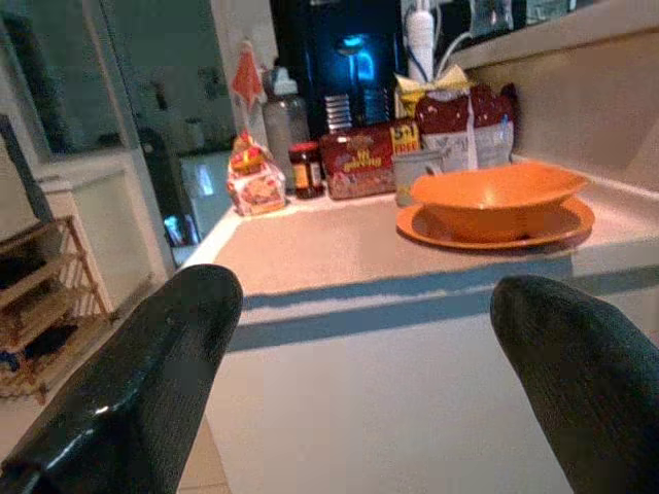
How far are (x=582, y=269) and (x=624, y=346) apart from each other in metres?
0.43

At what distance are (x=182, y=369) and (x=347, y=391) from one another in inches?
18.24

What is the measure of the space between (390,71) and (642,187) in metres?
0.56

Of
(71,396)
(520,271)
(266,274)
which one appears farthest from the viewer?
(266,274)

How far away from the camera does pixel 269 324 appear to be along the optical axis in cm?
46.8

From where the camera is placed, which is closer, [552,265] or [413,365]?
[552,265]

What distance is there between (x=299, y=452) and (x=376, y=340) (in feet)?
0.65

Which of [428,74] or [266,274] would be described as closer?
[266,274]

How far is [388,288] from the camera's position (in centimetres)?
43.7

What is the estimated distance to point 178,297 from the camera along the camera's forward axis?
7.9 cm

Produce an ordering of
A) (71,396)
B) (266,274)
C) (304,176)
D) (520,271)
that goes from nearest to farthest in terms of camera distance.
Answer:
(71,396) < (520,271) < (266,274) < (304,176)

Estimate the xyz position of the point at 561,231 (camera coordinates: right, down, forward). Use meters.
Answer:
(0.253, -0.018, 0.458)

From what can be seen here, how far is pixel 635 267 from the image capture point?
44.4 cm

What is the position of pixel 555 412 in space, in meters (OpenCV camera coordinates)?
(0.041, 0.030, 0.077)

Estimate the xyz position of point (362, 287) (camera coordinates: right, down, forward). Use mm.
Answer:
(32, 42, 436)

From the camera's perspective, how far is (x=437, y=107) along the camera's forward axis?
72.7 cm

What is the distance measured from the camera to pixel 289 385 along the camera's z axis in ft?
1.65

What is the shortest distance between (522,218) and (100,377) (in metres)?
0.43

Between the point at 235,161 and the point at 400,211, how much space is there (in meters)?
0.31

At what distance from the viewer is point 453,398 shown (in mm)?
511

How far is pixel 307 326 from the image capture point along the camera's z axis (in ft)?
1.54

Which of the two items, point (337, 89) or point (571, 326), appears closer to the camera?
point (571, 326)

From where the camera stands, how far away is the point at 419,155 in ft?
2.24
